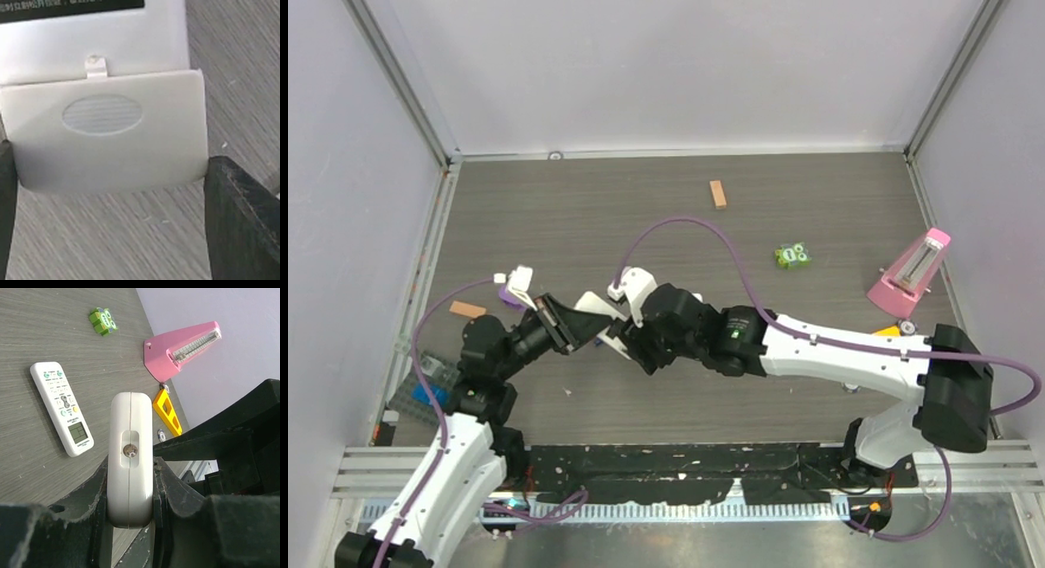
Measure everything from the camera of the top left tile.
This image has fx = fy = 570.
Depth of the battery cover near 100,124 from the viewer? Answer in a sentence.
It's roughly 14.3 centimeters from the lens.
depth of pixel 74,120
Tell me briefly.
Depth: 14.2 centimeters.
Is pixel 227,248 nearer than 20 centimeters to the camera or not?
Yes
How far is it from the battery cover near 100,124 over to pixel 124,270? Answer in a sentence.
I'd say 17.4 centimeters.
